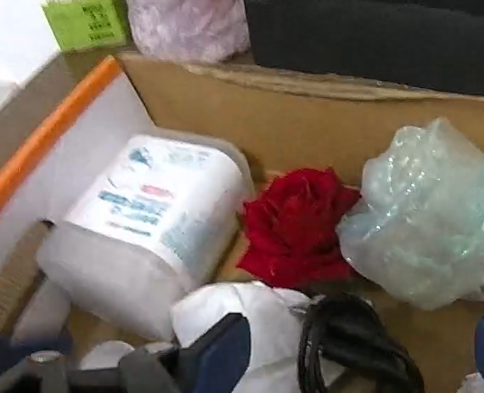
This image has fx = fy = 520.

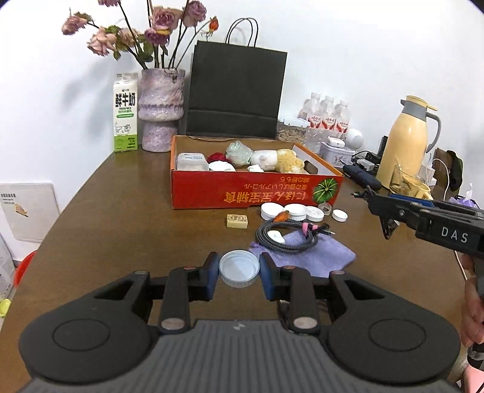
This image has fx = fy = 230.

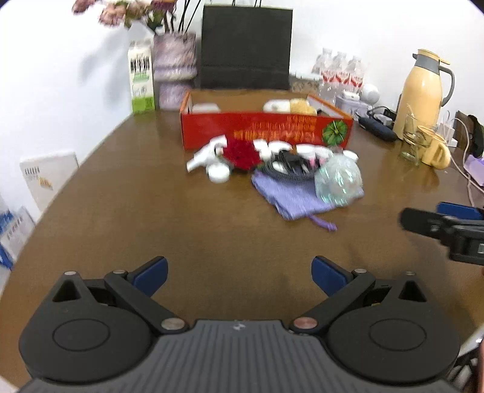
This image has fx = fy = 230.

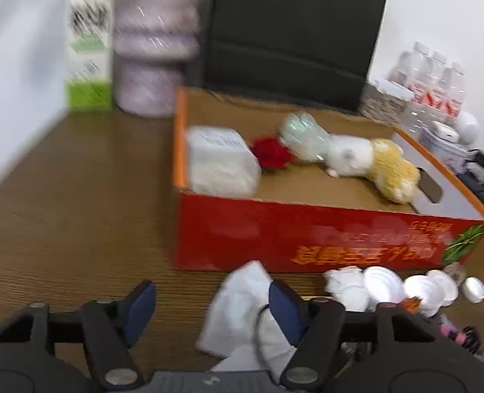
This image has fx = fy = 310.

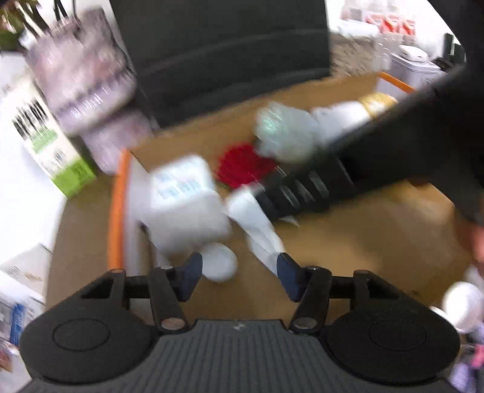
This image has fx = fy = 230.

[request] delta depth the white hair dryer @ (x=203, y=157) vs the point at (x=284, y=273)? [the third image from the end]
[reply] Depth-wise, the white hair dryer @ (x=203, y=157) exceeds the point at (x=284, y=273) by 12.8 cm.
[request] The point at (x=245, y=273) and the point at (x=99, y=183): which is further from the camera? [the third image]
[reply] Of the pair the point at (x=245, y=273) and the point at (x=99, y=183), the one farther out is the point at (x=99, y=183).
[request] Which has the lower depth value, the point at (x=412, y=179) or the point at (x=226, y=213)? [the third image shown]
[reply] Of the two, the point at (x=412, y=179) and the point at (x=226, y=213), the one nearest the camera is the point at (x=226, y=213).
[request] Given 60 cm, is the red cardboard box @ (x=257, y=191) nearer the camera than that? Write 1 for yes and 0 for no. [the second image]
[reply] 1
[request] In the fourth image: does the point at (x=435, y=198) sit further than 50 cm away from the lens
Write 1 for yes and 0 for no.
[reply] 0
